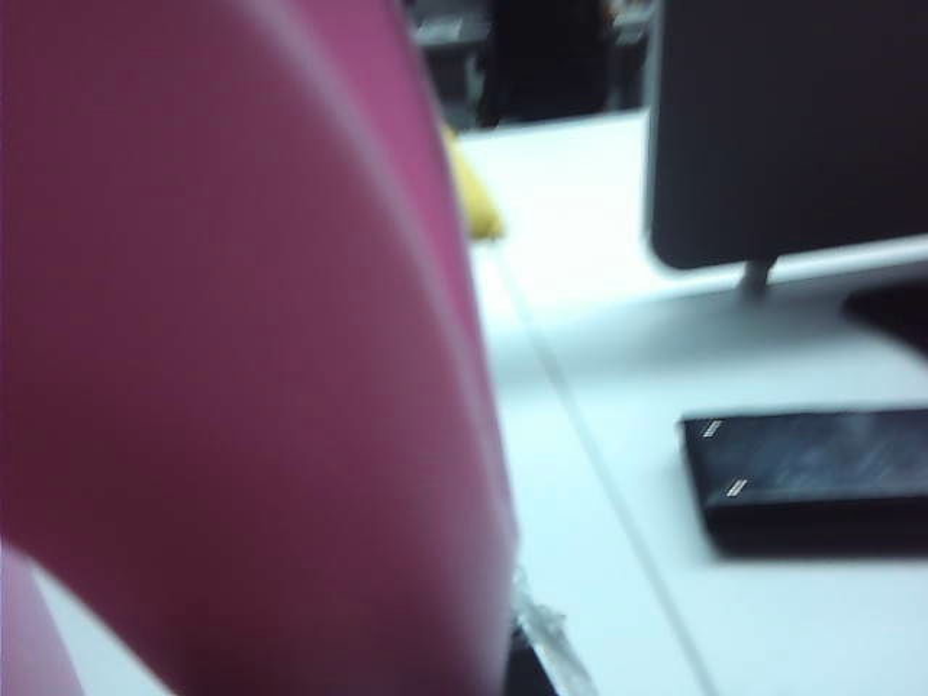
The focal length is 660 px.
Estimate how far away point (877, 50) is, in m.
0.490
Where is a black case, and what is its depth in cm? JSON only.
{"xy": [790, 479], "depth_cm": 32.5}
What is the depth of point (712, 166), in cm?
51.5
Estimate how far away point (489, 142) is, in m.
1.220
